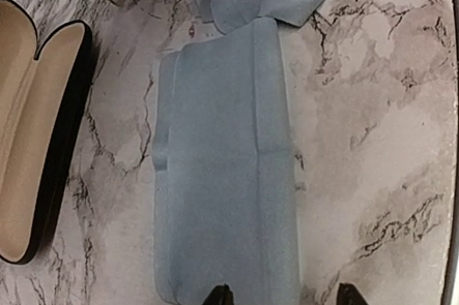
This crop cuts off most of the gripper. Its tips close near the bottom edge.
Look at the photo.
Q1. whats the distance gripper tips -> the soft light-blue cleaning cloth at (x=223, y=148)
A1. 8.5cm

